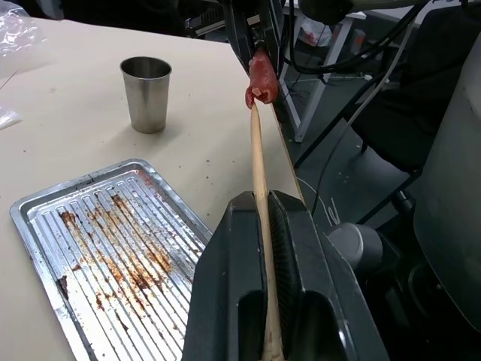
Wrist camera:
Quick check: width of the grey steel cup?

Approximately 50 millimetres

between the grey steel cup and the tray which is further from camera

The grey steel cup

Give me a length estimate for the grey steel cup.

Approximately 101 millimetres

